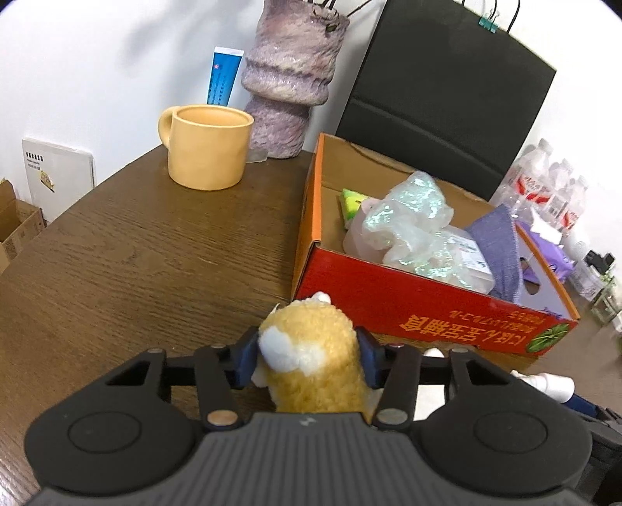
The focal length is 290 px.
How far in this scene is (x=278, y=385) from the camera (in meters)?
0.119

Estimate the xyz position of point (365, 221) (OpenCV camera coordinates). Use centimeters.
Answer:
(4.2, -3.0, 20.9)

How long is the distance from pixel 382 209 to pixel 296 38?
10.36 inches

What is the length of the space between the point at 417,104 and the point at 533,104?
0.181 metres

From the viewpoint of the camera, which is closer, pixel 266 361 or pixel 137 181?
pixel 266 361

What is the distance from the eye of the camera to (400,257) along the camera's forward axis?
18.5cm

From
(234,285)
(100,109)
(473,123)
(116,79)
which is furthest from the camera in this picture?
(100,109)

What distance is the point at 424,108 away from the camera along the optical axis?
0.320 meters

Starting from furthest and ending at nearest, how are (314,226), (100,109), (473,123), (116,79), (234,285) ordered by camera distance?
(100,109)
(116,79)
(473,123)
(234,285)
(314,226)

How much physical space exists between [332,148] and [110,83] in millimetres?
554

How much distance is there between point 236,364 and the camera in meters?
0.099

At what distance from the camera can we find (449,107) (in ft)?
1.022

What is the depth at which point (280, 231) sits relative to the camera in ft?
0.943

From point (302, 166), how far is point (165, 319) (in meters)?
0.320

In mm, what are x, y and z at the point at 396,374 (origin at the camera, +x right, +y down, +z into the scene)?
(27, 35, 82)

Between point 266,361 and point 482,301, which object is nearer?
point 266,361

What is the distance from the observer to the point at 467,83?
285 mm

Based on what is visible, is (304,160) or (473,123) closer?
(473,123)

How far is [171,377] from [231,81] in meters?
0.420

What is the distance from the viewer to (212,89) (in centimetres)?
36.6

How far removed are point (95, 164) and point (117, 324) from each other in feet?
2.229

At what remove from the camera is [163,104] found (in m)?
0.477

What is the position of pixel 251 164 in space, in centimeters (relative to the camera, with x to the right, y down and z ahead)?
(-7.9, -13.6, 38.4)
